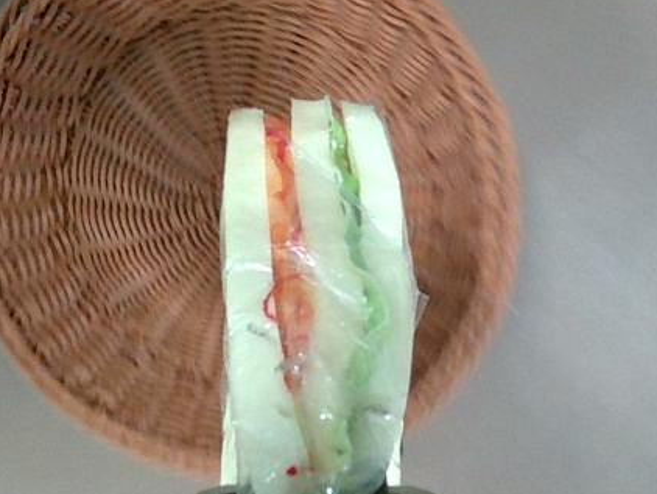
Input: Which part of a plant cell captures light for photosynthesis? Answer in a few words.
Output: The chloroplast
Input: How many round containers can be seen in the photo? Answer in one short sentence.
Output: There is one round container.
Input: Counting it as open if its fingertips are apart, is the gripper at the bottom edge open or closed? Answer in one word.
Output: Open
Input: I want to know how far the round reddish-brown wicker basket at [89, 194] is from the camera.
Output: 362 millimeters
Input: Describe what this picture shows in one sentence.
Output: A sandwich in clear plastic wrap is held above a round reddish-brown wicker basket on a plain grey surface.
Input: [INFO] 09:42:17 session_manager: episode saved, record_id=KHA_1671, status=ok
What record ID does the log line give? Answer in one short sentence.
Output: The record ID is KHA_1671.
